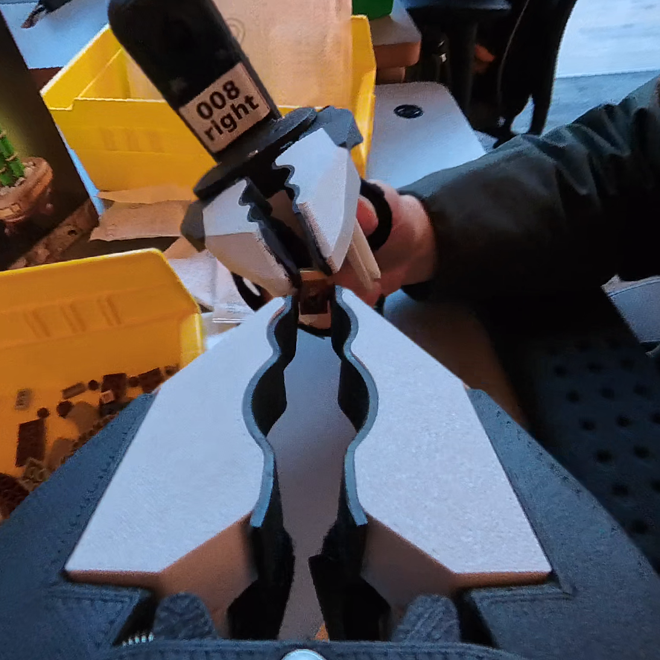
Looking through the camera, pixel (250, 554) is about 7.1 cm away.
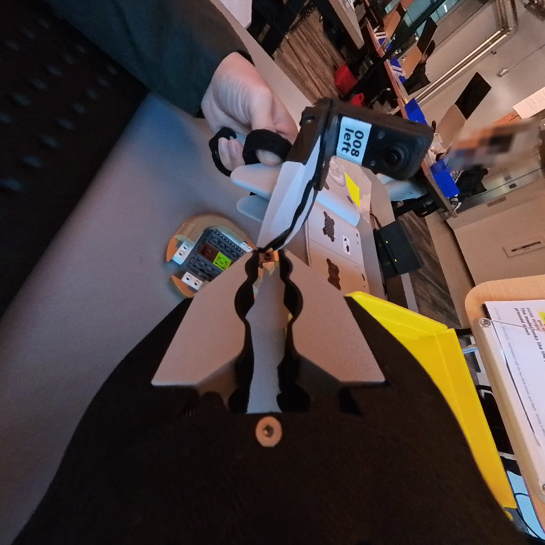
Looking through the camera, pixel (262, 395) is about 22.0 cm away.
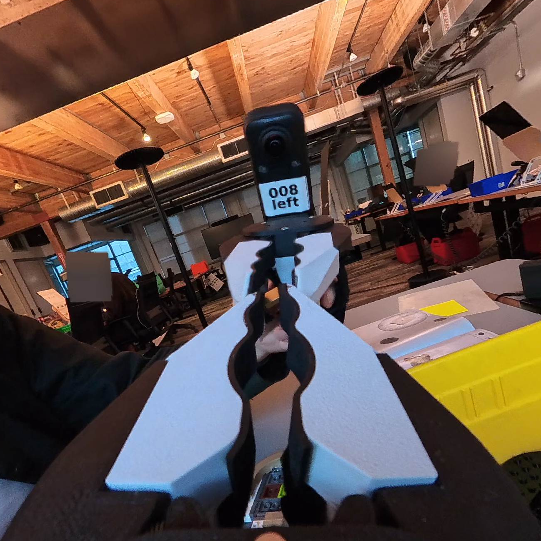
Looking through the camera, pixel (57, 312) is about 347.9 cm away.
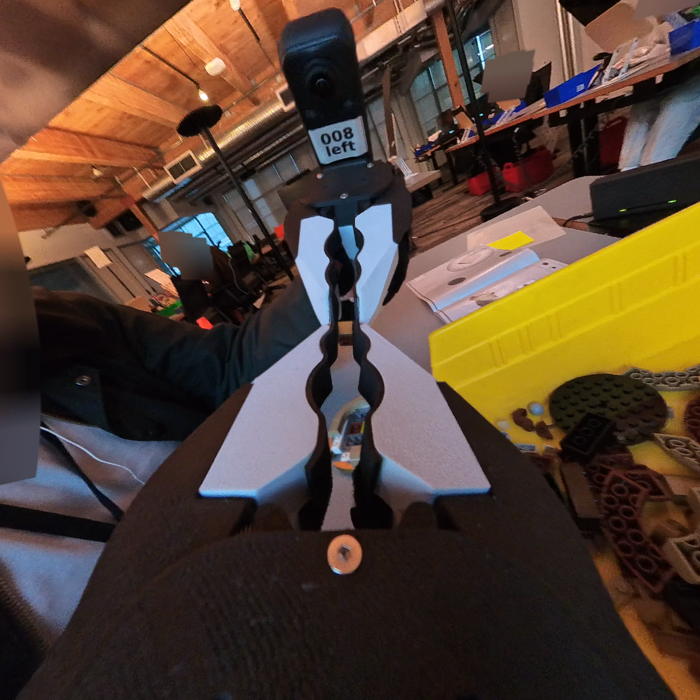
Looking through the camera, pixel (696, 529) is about 13.5 cm away.
